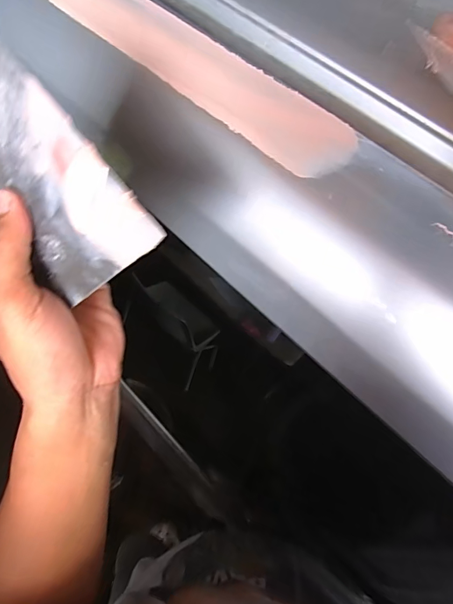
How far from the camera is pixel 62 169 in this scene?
218mm

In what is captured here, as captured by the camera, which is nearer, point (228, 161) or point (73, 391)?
point (73, 391)

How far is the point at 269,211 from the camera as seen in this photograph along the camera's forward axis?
311 mm

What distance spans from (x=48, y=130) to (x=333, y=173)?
185mm

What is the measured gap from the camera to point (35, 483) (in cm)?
27.1

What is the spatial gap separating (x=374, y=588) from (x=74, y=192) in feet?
1.868

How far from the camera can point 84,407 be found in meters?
0.258

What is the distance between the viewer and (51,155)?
220mm

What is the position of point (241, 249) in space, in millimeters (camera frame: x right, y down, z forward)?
(11, -41, 329)

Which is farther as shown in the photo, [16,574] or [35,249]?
[16,574]

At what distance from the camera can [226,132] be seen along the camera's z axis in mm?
314

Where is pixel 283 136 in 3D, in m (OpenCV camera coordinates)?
(0.041, -0.121, 0.308)

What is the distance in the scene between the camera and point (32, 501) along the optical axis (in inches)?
10.96

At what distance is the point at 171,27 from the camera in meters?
0.343

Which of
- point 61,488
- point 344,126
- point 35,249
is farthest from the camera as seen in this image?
point 344,126

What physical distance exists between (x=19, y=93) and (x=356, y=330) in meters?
0.253

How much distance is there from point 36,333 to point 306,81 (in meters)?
0.292

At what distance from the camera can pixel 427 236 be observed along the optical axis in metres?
0.279

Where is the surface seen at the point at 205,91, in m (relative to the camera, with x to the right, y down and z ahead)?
(-0.017, -0.165, 0.324)

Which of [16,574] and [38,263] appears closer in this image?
[38,263]

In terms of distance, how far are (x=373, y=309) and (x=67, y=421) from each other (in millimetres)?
209

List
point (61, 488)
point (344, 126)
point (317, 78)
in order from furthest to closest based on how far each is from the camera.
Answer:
point (317, 78)
point (344, 126)
point (61, 488)

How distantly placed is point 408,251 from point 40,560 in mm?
325
